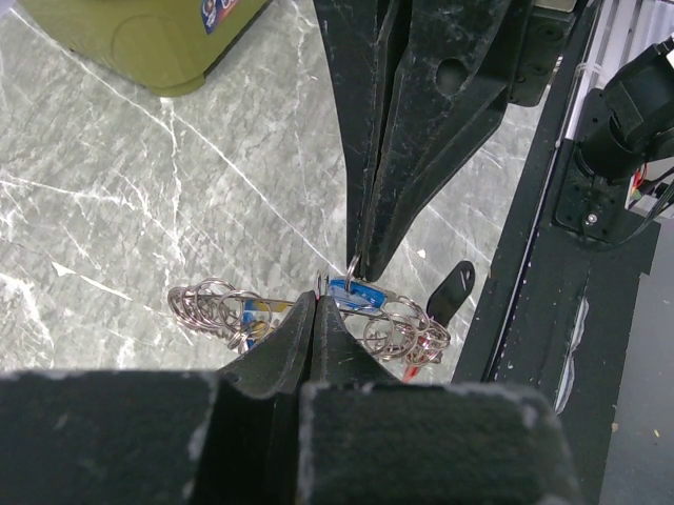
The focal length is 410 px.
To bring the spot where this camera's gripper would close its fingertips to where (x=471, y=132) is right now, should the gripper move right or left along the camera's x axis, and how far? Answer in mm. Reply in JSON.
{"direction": "right", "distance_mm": 54}

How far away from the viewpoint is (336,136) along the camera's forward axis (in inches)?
19.33

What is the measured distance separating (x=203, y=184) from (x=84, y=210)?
13.4 cm

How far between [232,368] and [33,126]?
0.564 meters

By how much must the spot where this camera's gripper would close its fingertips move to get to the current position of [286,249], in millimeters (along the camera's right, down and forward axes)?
(-46, -23, 295)

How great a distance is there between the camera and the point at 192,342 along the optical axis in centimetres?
41.2

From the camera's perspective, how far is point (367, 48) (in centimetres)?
10.0

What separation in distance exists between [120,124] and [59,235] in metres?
0.150

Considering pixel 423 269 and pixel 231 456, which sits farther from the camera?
pixel 423 269

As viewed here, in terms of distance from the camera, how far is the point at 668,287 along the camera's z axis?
0.431 m

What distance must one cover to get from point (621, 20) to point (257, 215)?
1.823ft

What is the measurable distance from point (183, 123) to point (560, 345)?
0.487m

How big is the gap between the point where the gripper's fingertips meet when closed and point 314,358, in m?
0.059

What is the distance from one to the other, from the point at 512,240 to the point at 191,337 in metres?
0.356

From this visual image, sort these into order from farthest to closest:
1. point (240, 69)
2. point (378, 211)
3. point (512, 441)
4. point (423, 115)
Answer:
point (240, 69), point (378, 211), point (423, 115), point (512, 441)

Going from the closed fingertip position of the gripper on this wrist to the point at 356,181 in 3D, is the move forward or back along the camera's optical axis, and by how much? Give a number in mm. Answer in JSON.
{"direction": "back", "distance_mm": 23}

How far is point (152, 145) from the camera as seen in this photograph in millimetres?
485

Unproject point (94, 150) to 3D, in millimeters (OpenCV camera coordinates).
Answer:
(-285, -123, 482)

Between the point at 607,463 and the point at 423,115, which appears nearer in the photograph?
the point at 423,115

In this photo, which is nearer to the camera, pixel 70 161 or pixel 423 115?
pixel 423 115

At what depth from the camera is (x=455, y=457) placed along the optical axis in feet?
0.098

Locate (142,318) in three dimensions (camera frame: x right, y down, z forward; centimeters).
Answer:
(-19.7, 6.5, 41.9)

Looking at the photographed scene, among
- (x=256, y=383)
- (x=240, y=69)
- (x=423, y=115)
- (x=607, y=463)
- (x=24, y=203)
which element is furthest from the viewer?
(x=240, y=69)

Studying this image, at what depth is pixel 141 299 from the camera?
1.396 ft

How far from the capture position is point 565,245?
0.445 metres

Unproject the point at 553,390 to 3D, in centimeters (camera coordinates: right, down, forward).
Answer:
(21.1, 13.2, 39.7)

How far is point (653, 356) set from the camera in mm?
408
